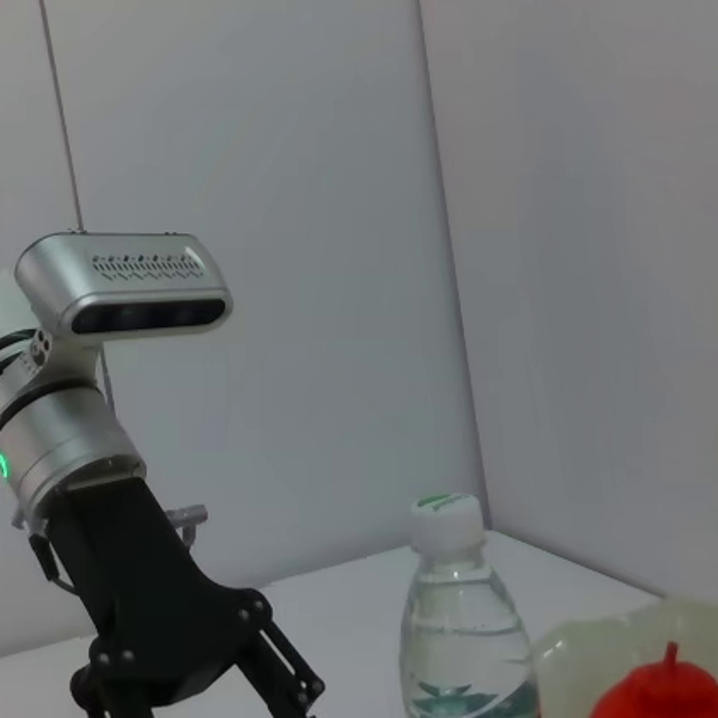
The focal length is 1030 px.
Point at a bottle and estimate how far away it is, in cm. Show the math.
Position in the image: (456, 621)
Edge pixels: (405, 607), (514, 607)
Size in pixels = 514 − 405 = 109 px
Actual size ≈ 4.8 cm
Depth = focal length × actual size / size in pixels = 1030 × 4.8 / 109 = 45.4 cm
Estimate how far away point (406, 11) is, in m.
0.965
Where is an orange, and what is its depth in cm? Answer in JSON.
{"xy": [674, 696], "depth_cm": 48.9}
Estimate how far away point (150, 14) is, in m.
0.878
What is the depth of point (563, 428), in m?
0.861
